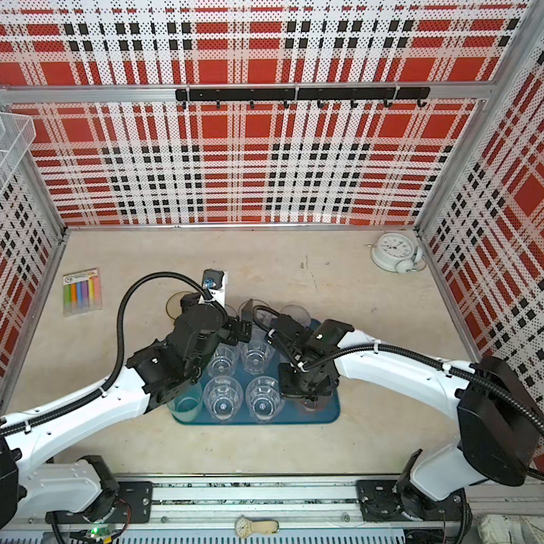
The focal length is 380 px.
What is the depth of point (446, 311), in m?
1.036
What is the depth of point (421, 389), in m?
0.488
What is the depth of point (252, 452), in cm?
81.0
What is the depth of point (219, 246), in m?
1.200
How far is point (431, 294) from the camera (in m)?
1.067
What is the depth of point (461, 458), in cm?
50.1
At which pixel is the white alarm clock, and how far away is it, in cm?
(393, 251), 111.3 cm
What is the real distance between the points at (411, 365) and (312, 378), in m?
0.206
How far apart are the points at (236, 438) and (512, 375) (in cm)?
54.5
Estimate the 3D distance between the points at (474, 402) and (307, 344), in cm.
23.8
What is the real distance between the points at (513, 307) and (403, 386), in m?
0.571
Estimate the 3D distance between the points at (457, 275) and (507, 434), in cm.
76.6
